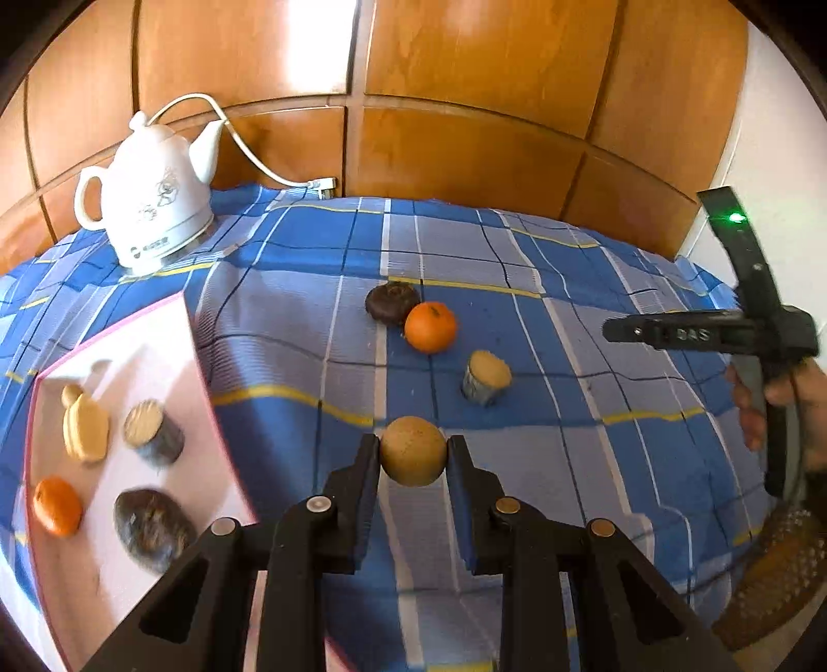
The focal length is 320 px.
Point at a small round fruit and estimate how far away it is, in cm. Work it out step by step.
Location: (429, 325)
Endpoints: (404, 327), (457, 327)
Span in pixels = 457 - 404 = 53 px
True span ≈ 3.8 cm
Depth = focal length * true span / span in pixels = 320 * 3.8 / 53 = 22.9 cm
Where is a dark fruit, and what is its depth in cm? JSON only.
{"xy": [388, 302], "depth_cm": 24.8}
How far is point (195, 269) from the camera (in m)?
0.267
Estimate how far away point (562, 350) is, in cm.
26.9
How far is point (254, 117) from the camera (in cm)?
32.3
